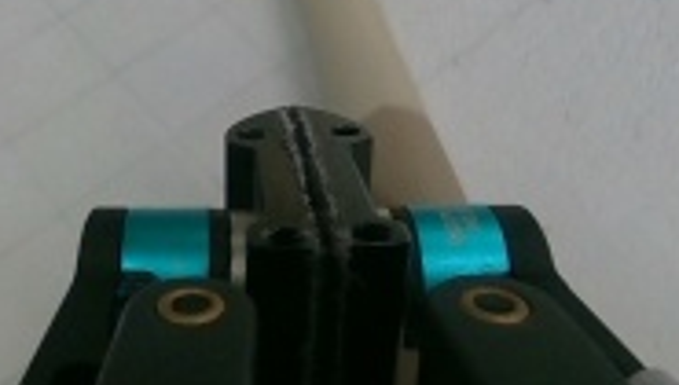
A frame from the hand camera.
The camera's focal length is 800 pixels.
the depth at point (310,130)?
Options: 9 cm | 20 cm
9 cm
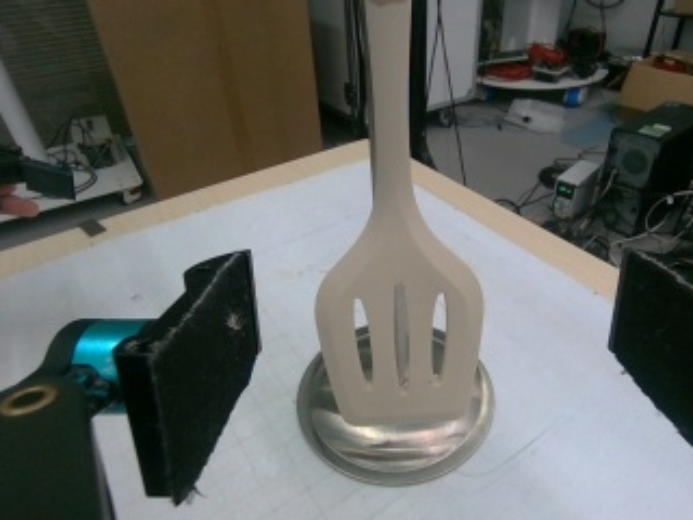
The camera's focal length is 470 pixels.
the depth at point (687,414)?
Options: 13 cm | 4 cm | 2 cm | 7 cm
7 cm
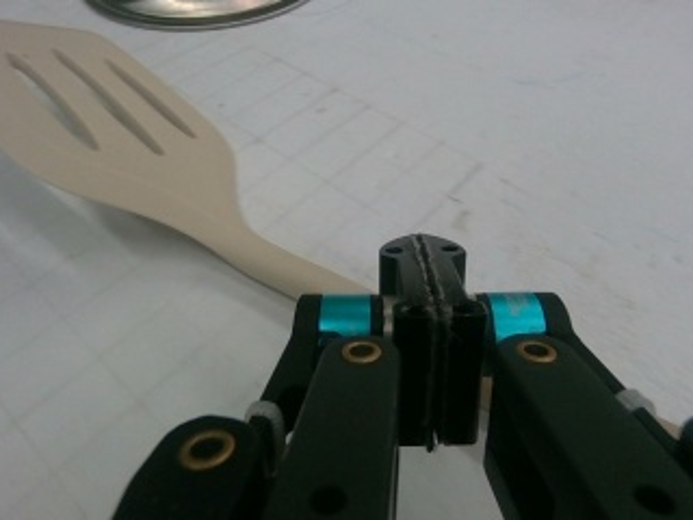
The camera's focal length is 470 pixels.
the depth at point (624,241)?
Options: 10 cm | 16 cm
16 cm
